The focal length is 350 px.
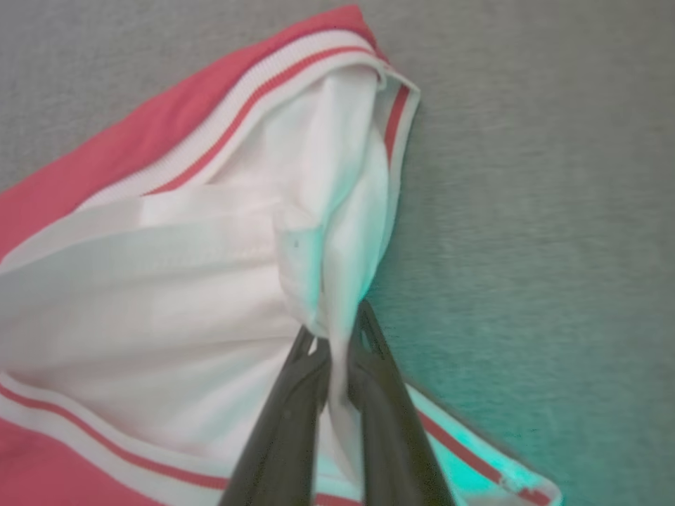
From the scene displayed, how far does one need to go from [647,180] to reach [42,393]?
21.5 centimetres

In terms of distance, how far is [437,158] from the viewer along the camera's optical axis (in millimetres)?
120

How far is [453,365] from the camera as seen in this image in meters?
0.101

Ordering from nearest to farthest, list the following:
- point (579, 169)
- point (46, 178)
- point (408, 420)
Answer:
1. point (408, 420)
2. point (579, 169)
3. point (46, 178)

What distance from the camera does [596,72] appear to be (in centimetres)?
12.2

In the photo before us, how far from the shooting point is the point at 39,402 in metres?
0.114

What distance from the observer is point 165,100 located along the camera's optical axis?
0.453 ft

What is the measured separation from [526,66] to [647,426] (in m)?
0.120

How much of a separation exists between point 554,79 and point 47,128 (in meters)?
0.204

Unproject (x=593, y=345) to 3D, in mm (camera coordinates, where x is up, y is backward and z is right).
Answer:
(-27, -97, 74)

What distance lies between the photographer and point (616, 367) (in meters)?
0.095

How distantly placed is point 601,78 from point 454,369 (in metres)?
0.111

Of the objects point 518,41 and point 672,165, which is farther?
point 518,41

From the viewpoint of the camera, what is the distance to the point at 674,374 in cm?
9.2

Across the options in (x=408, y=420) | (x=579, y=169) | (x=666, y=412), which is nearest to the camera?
(x=408, y=420)

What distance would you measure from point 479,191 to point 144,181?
11.7 cm

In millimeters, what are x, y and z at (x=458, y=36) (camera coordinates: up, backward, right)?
(80, -134, 45)

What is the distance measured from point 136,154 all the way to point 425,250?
111 millimetres

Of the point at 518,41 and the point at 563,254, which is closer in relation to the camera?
the point at 563,254

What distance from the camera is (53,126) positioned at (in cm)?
15.2

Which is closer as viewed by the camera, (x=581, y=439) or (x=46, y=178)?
(x=581, y=439)

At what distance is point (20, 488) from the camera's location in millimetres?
110

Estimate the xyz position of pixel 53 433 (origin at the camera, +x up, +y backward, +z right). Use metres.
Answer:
(-0.062, -0.112, -0.099)
